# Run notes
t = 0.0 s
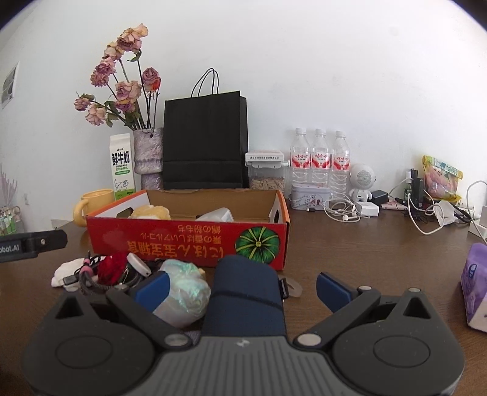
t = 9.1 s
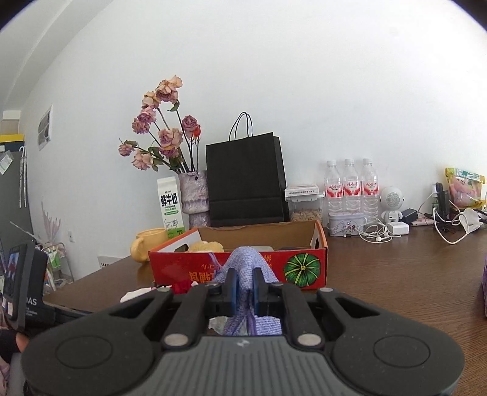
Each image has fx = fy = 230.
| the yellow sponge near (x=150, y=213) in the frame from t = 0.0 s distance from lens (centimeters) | 38.7 |
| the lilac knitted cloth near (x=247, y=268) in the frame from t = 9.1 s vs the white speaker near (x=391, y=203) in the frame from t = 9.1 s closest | lilac knitted cloth |
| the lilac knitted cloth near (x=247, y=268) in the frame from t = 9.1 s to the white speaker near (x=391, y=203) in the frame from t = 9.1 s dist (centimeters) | 67.7 |
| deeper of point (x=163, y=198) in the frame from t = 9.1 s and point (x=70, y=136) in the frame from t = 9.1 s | point (x=70, y=136) in the frame from t = 9.1 s |
